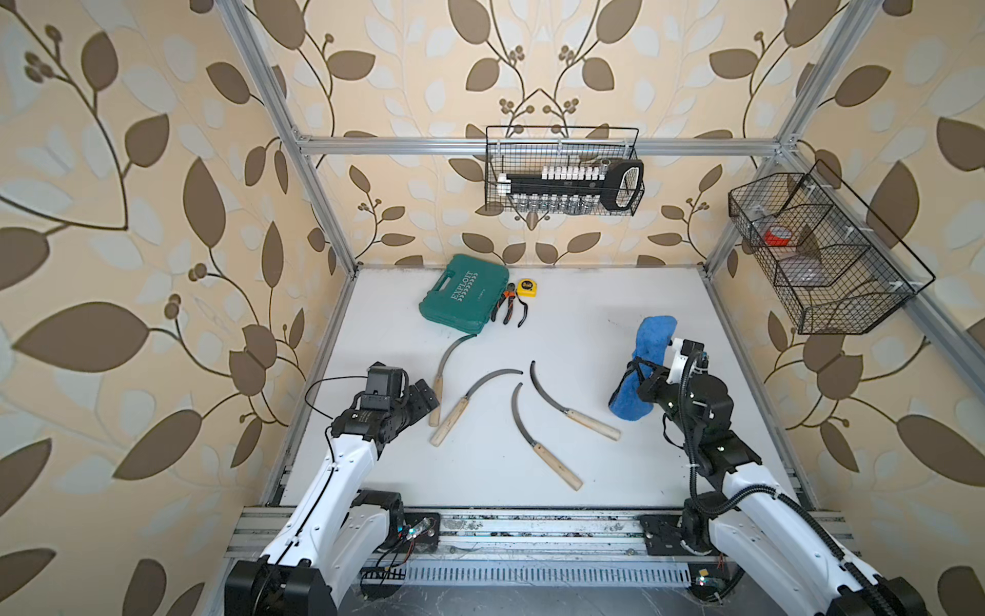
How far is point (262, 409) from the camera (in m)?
0.86
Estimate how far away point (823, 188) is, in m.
0.80
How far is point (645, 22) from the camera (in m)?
0.75
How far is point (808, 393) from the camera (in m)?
0.87
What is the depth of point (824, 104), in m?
0.83
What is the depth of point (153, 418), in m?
0.58
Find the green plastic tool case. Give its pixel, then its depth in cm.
(465, 294), 109.1 cm
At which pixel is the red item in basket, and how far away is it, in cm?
(778, 235), 82.2 cm
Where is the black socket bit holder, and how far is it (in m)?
(618, 184), 0.853 m
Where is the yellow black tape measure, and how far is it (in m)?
(526, 287), 1.147 m
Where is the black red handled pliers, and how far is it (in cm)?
(511, 294), 114.4 cm
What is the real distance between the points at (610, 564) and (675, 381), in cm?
37.3
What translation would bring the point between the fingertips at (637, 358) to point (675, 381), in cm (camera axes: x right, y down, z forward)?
4.1, 3.1, -9.6
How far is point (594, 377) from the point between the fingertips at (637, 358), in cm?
17.5
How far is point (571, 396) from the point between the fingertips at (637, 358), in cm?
20.2
